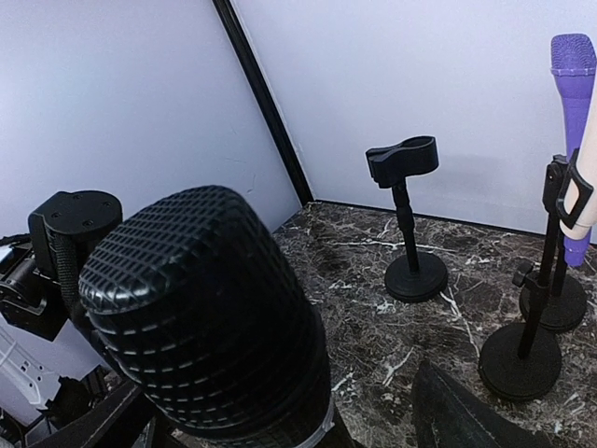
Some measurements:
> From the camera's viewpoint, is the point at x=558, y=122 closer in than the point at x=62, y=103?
Yes
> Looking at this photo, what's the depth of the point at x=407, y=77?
Approximately 508 millimetres.
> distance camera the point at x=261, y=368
I'd say 55 millimetres.
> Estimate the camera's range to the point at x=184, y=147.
Maybe 695 millimetres.
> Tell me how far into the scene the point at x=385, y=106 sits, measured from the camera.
582 millimetres, roughly.
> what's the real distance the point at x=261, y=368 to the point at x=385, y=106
I'd say 618 millimetres.
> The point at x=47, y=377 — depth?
350 millimetres from the camera.
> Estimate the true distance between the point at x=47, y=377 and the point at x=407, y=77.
Approximately 781 millimetres.
